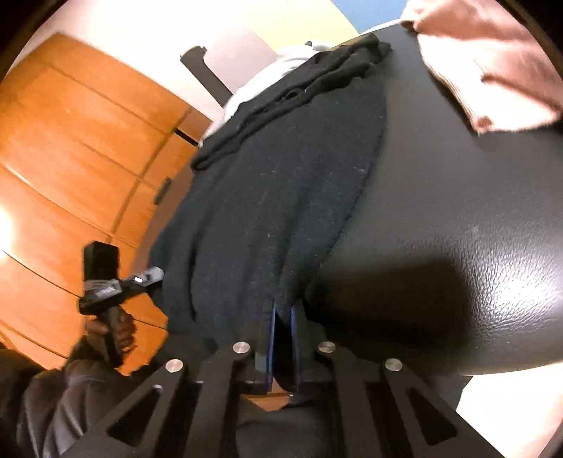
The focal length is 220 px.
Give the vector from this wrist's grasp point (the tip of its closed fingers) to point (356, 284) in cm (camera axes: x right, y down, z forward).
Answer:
(3.9, -1.7, -2.1)

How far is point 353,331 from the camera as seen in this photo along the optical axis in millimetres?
110

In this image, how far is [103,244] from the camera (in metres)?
0.286

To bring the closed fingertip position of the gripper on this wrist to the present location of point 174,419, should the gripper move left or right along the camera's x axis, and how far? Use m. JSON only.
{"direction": "left", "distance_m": 0.034}

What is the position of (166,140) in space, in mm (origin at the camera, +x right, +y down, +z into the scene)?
(-786, -747, 1229)

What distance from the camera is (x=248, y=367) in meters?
0.073

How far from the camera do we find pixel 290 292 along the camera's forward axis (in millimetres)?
124

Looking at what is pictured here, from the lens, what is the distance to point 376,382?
0.202 feet

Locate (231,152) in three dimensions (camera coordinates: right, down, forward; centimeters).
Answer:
(-7.8, -15.4, 32.2)

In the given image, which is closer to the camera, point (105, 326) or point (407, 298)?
point (407, 298)

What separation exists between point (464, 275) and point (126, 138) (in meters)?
1.611

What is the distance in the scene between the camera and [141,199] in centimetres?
110.9

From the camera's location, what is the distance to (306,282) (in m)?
0.127

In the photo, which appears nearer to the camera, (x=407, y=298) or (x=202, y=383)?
(x=202, y=383)

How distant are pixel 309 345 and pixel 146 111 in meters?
1.734

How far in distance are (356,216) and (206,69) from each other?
55.47 inches

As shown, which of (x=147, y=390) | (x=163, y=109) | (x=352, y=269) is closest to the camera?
(x=147, y=390)

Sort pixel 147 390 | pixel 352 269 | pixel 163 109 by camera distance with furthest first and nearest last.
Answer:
pixel 163 109, pixel 352 269, pixel 147 390

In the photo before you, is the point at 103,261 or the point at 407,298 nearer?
the point at 407,298

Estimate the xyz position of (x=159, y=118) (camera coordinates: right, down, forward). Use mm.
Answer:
(-868, -931, 1184)

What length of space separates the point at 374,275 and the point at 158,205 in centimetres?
104.6

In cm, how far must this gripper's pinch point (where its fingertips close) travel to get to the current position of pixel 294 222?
5.7

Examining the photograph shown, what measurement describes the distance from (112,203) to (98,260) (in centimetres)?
102.5

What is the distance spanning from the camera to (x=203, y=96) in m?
1.303

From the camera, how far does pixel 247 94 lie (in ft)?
2.529

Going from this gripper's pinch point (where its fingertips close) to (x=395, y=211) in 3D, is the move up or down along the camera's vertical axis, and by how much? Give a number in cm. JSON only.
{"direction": "up", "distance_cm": 5.7}

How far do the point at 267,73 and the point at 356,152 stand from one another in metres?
0.872
